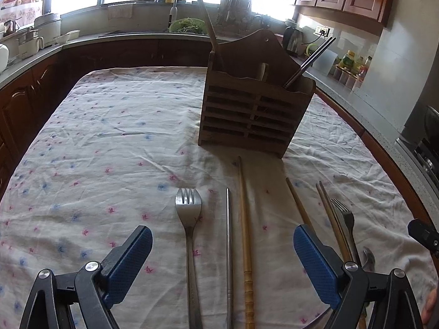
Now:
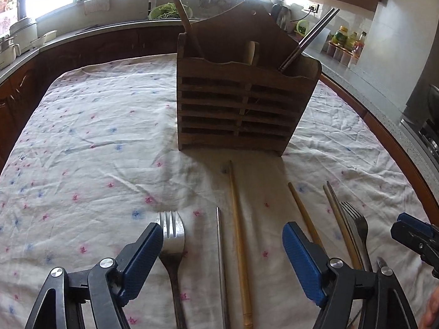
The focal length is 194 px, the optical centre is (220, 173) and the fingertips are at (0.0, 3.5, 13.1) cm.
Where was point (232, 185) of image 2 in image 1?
[240, 174]
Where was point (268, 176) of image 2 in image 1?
[270, 171]
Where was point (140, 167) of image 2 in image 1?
[166, 153]
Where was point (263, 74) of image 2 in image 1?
[271, 88]
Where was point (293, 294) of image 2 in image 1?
[288, 263]
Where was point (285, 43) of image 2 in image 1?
[290, 66]
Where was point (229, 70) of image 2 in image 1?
[244, 84]
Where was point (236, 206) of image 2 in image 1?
[242, 190]
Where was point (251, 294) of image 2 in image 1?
[252, 257]
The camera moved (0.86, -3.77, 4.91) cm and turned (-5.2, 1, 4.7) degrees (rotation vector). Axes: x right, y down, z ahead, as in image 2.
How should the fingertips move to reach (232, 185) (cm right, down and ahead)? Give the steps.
Same point in image 1: (240, 174)
Lens distortion: small
Corrected for the turn = (240, 174) rotated by (5.2, -1, -4.7) degrees = (236, 155)
Parallax in y = 155 - 185 = -30 px
Pixels from centre = 155 - 173 = -18 px
Depth = (focal length × move down - pixels from centre × move ahead) / parallax = (194 × (-3.77) - (-18) × 4.91) / (-30) = (-731.38 - (-88.38)) / (-30) = -643 / (-30) = 21.4 cm
Right of the camera = (x - centre x) × depth / focal length = (232 - 220) × 21.4 / 194 = 1.3 cm
Down from the camera = (y - centre y) × depth / focal length = (185 - 173) × 21.4 / 194 = 1.3 cm
From the fingertips = (right, down, depth) - fingertips = (1.3, 1.3, 21.4) - (0.0, 3.5, 13.1) = (1.3, -2.2, 8.3) cm
Between the fingers? no
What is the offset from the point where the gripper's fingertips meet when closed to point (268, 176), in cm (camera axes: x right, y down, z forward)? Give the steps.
Same point in image 1: (270, 171)
Lens distortion: small
Corrected for the turn = (270, 171) rotated by (5.2, -1, -4.7) degrees = (266, 149)
Parallax in y = 149 - 176 = -27 px
Pixels from centre = 149 - 173 = -24 px
Depth = (focal length × move down - pixels from centre × move ahead) / parallax = (194 × (-3.77) - (-24) × 4.91) / (-27) = (-731.38 - (-117.84)) / (-27) = -613.54 / (-27) = 22.7 cm
Right of the camera = (x - centre x) × depth / focal length = (268 - 220) × 22.7 / 194 = 5.6 cm
Down from the camera = (y - centre y) × depth / focal length = (176 - 173) × 22.7 / 194 = 0.4 cm
From the fingertips = (right, down, depth) - fingertips = (5.6, 0.4, 22.7) - (0.0, 3.5, 13.1) = (5.6, -3.1, 9.6) cm
Between the fingers? no
